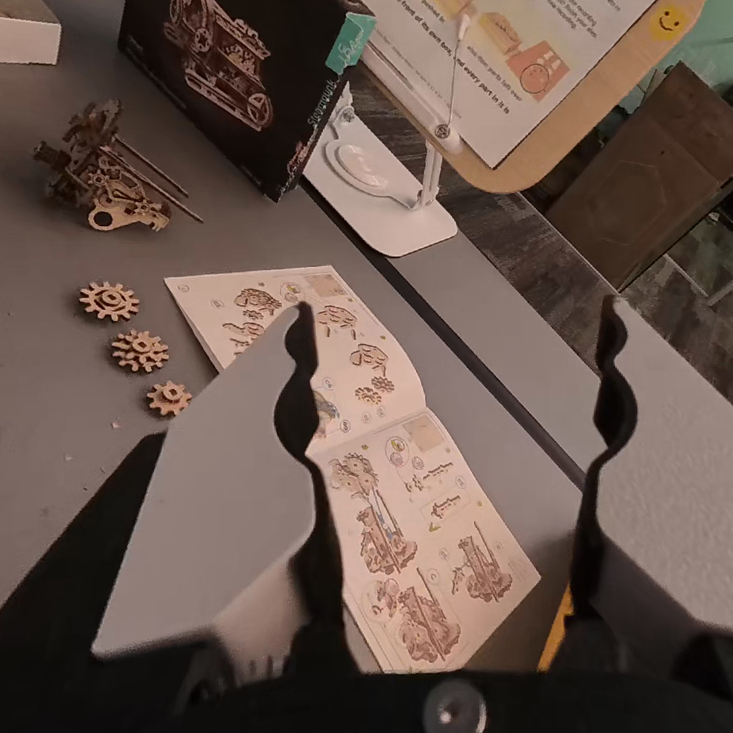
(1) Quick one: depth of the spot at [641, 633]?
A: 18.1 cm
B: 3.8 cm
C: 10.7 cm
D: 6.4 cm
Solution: D: 6.4 cm
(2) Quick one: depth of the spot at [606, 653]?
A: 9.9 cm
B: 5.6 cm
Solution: B: 5.6 cm
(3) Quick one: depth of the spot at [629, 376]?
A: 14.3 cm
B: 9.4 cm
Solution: B: 9.4 cm
